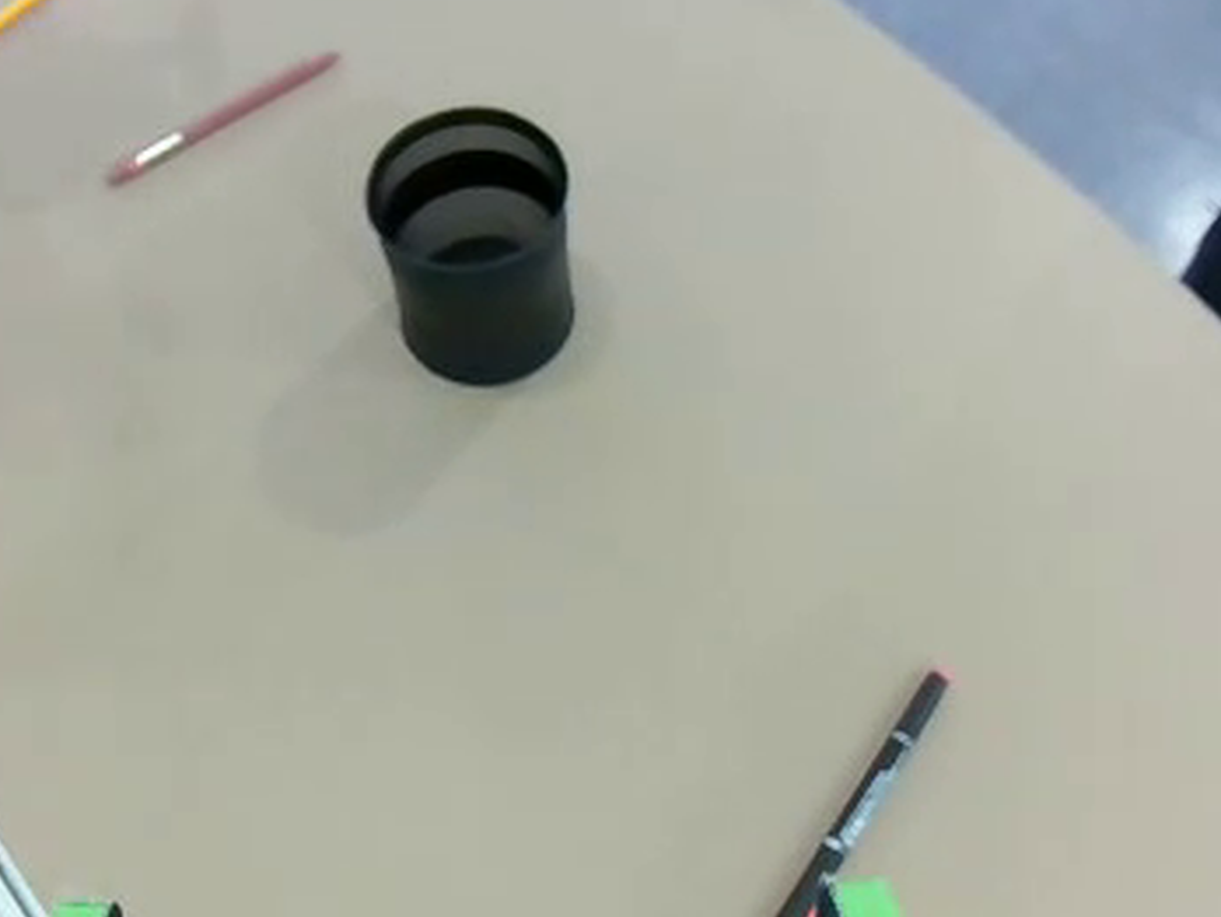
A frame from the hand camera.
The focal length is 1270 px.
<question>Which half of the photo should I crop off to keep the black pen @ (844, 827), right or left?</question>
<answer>left</answer>
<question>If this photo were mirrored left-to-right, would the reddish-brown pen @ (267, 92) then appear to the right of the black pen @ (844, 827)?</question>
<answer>yes</answer>
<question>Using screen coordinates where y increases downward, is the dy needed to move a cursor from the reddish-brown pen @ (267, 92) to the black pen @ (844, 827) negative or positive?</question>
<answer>positive</answer>
